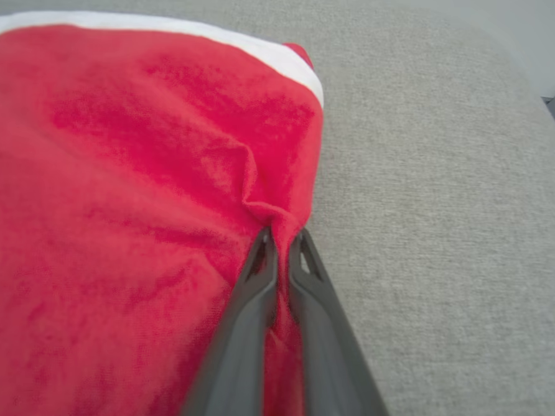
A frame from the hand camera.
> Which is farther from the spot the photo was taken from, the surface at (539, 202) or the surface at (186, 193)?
the surface at (539, 202)
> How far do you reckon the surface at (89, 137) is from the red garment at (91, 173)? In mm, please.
approximately 20 mm
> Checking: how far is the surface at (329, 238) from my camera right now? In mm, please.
approximately 145 mm
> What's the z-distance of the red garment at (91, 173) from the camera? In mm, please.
approximately 128 mm
